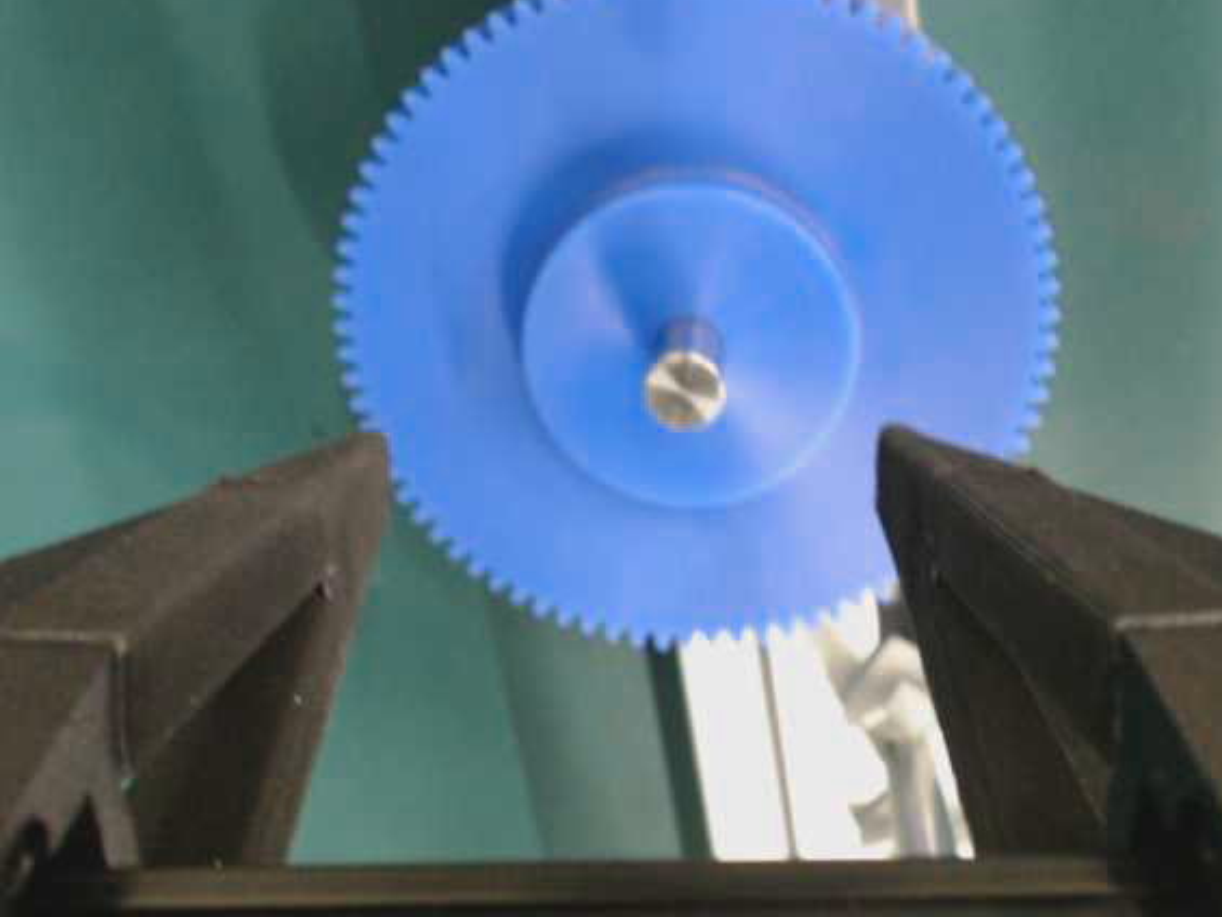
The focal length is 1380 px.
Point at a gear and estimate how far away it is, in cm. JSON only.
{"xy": [695, 226], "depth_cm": 22.3}
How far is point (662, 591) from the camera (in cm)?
25.8
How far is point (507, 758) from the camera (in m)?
0.34
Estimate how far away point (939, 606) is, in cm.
14.1
